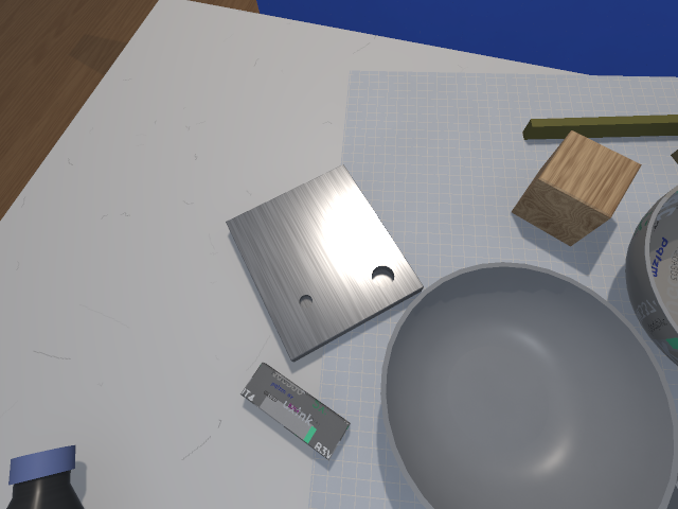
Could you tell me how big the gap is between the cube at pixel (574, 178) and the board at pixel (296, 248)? 96 mm
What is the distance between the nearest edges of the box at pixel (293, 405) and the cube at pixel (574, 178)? 199 mm
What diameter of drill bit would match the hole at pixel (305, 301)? 10 mm
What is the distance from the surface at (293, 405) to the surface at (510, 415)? 139 mm
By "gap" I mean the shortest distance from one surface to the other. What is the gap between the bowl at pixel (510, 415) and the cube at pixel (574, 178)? 49 mm
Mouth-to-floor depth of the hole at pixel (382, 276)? 9 mm
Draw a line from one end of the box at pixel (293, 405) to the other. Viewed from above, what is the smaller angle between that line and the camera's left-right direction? 33°
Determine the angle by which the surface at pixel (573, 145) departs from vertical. 90°
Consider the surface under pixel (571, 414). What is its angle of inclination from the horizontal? 33°
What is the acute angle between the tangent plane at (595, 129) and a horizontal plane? 88°
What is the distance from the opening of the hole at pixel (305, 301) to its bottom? 5 mm
